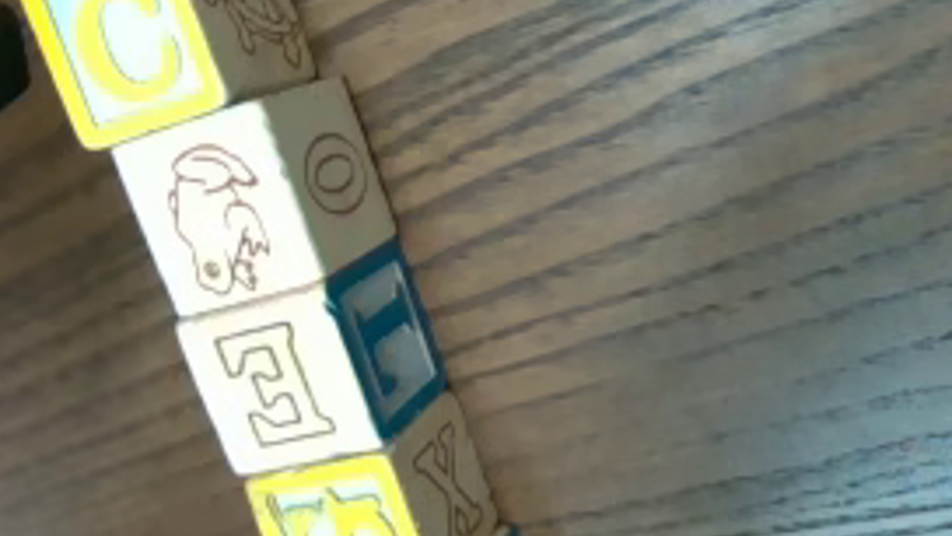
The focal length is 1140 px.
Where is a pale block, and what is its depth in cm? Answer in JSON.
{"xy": [316, 366], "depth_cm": 18.8}
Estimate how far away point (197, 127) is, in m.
0.180
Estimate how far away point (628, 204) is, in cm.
19.8
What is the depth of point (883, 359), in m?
0.195
